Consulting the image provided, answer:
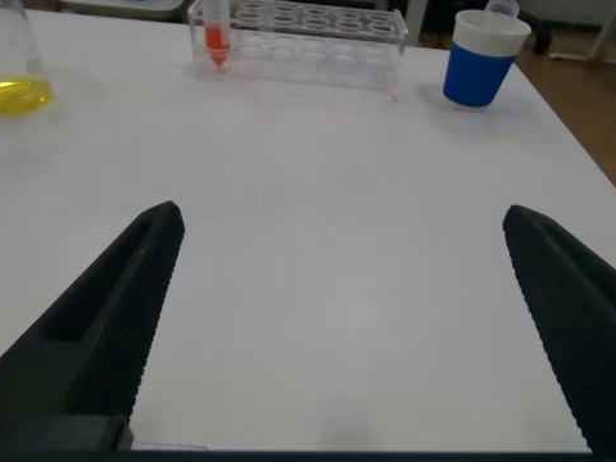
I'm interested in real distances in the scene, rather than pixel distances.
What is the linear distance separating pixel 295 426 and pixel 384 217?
184 mm

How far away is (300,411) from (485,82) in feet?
1.32

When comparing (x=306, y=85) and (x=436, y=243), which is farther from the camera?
(x=306, y=85)

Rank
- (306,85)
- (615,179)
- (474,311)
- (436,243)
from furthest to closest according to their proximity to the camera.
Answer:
(615,179), (306,85), (436,243), (474,311)

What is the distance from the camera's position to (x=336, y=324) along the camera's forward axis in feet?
0.88

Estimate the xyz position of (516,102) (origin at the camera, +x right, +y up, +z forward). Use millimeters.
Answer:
(261, 162, 517)

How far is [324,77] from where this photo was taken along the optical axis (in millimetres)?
500

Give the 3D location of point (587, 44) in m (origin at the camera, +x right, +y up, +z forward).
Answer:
(2.037, 1.362, 2.998)

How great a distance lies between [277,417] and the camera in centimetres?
22.3

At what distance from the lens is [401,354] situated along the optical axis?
255 mm

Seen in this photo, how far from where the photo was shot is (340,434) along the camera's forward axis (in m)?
0.22

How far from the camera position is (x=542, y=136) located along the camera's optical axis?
0.46 meters

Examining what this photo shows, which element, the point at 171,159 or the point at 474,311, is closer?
the point at 474,311

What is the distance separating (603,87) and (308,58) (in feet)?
8.86

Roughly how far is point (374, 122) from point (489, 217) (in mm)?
167

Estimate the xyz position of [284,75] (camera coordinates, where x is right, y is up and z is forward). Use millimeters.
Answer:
(-28, 188, 503)

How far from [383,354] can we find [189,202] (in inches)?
7.63

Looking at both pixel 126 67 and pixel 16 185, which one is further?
pixel 126 67

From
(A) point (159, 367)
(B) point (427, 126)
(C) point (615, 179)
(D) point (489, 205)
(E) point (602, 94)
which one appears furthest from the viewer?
(E) point (602, 94)

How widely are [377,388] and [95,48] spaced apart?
544mm

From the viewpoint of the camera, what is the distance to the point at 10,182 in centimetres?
34.0

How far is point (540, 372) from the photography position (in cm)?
25.3

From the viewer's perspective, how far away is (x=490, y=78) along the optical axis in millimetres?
453
